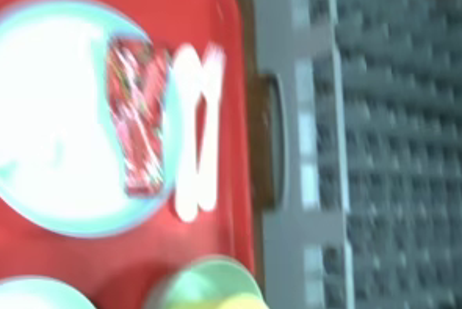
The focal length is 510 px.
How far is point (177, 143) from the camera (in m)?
0.459
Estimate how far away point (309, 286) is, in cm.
49.4
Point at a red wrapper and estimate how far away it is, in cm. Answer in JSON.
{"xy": [138, 61], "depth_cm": 43.2}
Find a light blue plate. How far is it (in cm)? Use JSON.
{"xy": [55, 179], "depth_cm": 38.7}
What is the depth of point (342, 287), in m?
0.468
